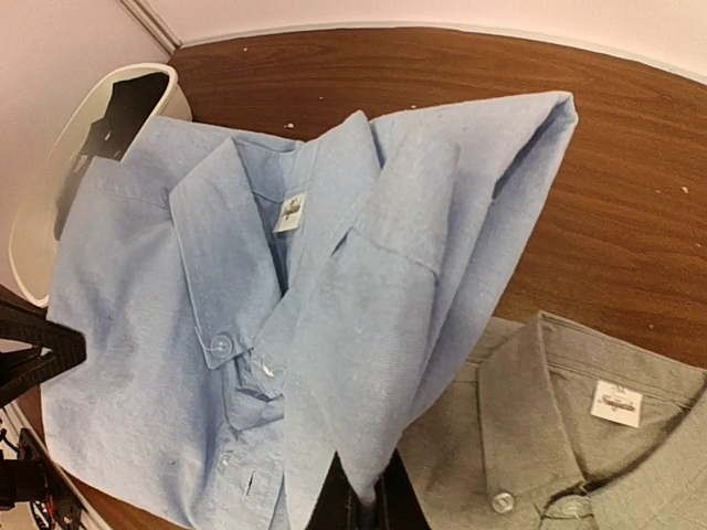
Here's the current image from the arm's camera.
Which is nearer in depth, the spot at pixel (x=623, y=488) or the spot at pixel (x=616, y=235)?
The spot at pixel (x=623, y=488).

depth from camera for the spot at pixel (x=155, y=261)
In inches, please. Round it.
6 inches.

Can you tell if the spot at pixel (x=621, y=52) is closer to the camera than the spot at pixel (x=170, y=76)? Answer yes or no.
Yes.

